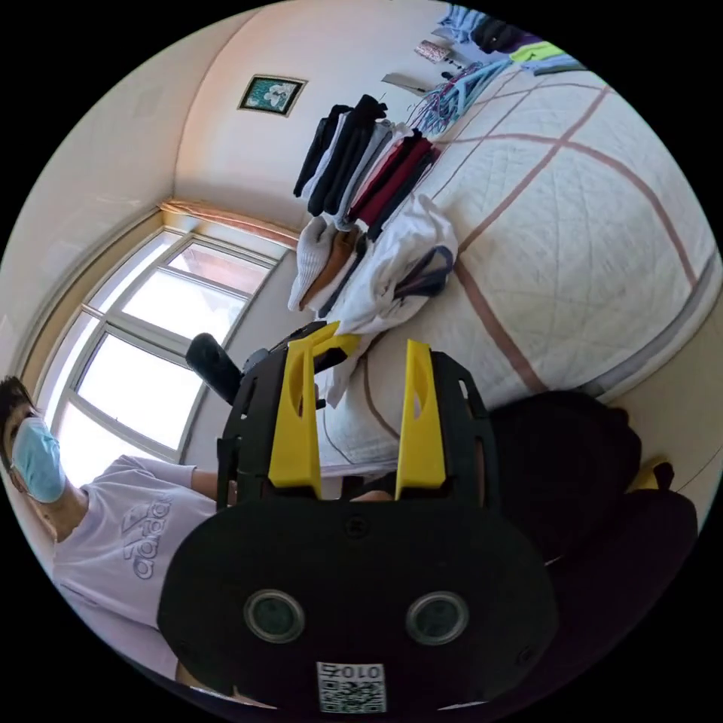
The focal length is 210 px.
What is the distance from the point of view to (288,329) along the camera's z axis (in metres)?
1.557

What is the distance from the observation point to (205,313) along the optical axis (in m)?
1.553

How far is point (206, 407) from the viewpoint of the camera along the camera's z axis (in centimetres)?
109.3

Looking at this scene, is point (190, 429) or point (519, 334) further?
point (190, 429)

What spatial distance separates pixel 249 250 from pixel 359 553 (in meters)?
2.810

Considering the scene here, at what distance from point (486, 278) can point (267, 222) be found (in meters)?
2.525

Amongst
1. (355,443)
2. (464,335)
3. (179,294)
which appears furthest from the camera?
(179,294)

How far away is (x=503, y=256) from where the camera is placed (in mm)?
142

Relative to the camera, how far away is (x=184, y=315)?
1.432 metres

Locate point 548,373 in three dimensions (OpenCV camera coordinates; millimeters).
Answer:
(157, 4, 134)

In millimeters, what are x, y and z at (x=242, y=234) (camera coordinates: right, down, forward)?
(-1344, -1515, 1888)

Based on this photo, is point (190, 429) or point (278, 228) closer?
point (190, 429)

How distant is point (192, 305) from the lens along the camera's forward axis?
4.952 ft

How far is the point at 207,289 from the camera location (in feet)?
5.438

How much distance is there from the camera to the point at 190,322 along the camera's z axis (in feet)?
4.719

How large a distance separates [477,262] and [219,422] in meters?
1.395

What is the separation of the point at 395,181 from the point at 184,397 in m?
1.691

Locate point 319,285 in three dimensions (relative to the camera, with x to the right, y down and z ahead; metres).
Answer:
(-0.162, -0.326, 0.788)

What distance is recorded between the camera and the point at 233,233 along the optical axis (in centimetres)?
185.8

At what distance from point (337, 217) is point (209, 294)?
178.6cm

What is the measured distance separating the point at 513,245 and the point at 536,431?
0.498 ft

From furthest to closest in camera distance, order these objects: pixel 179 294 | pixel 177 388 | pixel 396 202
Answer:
1. pixel 179 294
2. pixel 177 388
3. pixel 396 202
